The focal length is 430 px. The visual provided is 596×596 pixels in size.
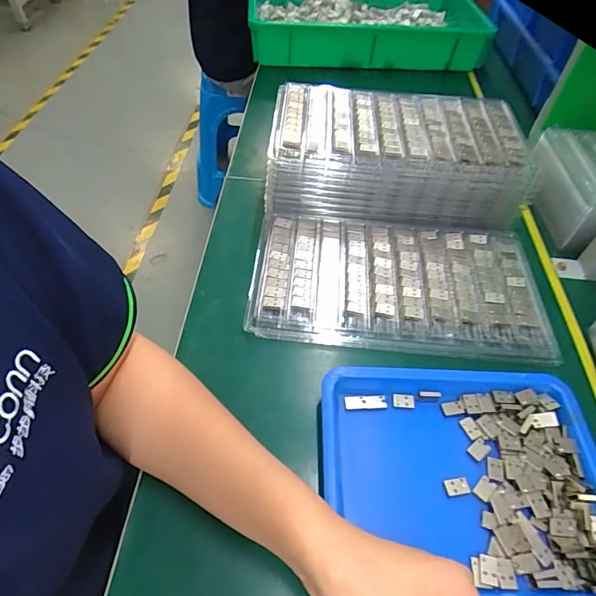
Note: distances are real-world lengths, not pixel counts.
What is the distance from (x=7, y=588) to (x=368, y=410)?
0.27m

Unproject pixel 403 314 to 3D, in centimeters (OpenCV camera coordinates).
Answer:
(10.4, 1.6, 42.2)

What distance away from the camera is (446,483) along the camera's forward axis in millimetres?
333

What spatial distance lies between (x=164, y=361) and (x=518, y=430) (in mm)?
295

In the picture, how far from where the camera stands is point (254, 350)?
1.335 feet

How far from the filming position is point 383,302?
429 mm

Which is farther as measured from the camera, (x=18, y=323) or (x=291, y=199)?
(x=291, y=199)

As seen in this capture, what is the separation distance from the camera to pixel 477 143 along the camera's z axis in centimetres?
49.6

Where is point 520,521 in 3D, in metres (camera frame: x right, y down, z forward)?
(0.165, 0.165, 0.316)

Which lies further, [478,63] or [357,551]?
[478,63]

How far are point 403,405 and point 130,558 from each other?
9.33 inches

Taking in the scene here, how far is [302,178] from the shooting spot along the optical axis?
1.547ft

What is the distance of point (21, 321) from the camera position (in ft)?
0.66

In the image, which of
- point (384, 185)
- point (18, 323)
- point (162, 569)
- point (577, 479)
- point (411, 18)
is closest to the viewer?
point (18, 323)

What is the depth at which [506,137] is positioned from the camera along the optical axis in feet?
1.64

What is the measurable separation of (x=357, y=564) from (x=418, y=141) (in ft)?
1.41

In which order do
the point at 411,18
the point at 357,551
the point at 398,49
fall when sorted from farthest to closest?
the point at 411,18 > the point at 398,49 > the point at 357,551

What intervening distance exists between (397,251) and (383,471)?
234mm

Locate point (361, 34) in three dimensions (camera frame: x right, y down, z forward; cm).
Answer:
(10.7, -44.1, 71.4)

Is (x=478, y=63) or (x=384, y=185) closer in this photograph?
(x=384, y=185)

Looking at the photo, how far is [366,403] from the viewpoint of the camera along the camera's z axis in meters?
0.37

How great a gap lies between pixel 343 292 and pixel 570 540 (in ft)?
0.88

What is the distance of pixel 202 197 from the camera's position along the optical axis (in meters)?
1.68
